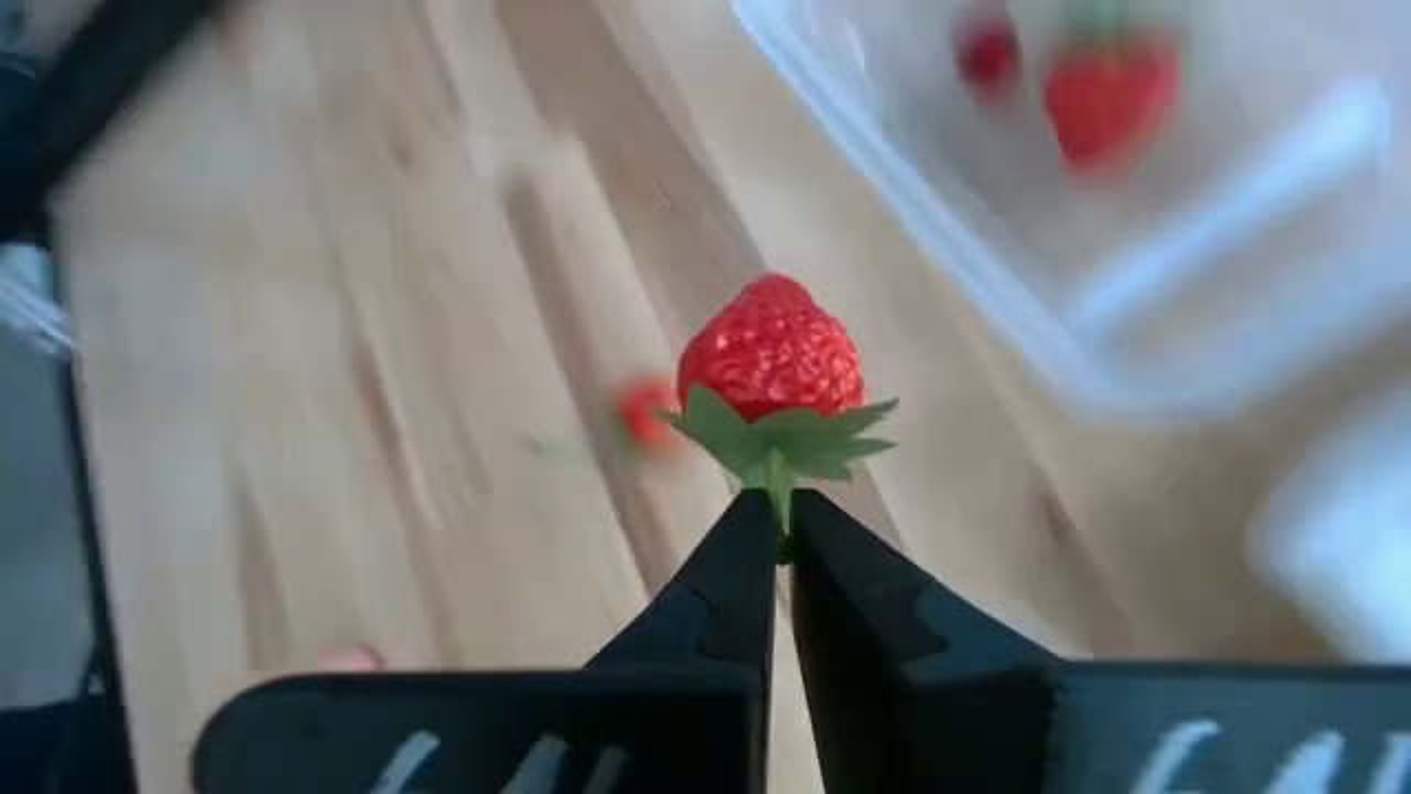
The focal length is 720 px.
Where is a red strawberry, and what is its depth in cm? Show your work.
Position in the image: (1114, 76)
Endpoints: (1046, 102), (1178, 102)
Apparent size = 1178 - 1046 = 132 px
True size ~ 3.3 cm
Distance from the camera = focal length * true size / apparent size = 720 * 3.3 / 132 = 18.0 cm
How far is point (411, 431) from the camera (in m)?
0.303
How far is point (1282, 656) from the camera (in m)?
0.172
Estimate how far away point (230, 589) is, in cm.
34.3
